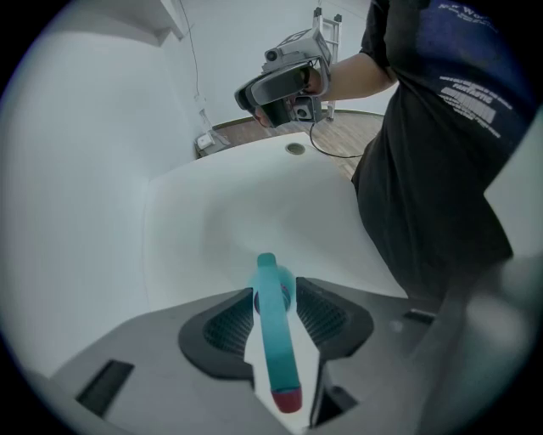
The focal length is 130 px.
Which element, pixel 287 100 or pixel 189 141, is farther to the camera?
pixel 189 141

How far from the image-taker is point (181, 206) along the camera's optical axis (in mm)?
302

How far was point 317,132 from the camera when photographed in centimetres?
160.1

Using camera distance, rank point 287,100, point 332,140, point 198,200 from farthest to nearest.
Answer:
point 332,140
point 198,200
point 287,100

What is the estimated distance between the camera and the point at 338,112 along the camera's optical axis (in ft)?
6.800

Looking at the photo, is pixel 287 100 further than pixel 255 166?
No

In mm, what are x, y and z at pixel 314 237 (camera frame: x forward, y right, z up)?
(274, 88, -47)

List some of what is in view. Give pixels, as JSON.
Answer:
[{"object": "teal spray bottle", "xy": [278, 340]}]

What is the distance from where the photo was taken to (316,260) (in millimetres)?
251

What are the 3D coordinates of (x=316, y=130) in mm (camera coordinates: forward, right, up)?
(1622, 619, 1262)

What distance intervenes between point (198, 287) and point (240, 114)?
87.76 inches

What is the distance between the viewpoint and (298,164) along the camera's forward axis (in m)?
0.374

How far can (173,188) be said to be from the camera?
326mm

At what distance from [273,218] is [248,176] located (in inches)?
5.89

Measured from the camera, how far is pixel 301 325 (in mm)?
193

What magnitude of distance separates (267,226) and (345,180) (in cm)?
27.6

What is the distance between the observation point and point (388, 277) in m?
0.230

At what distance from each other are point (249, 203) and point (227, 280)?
0.180 meters
